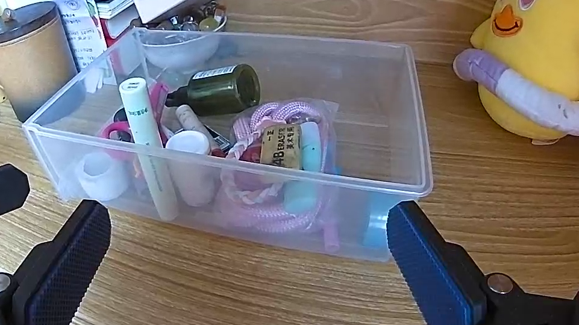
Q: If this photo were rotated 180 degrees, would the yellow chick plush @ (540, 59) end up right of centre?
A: no
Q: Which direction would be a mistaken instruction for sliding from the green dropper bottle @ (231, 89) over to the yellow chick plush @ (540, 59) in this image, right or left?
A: left
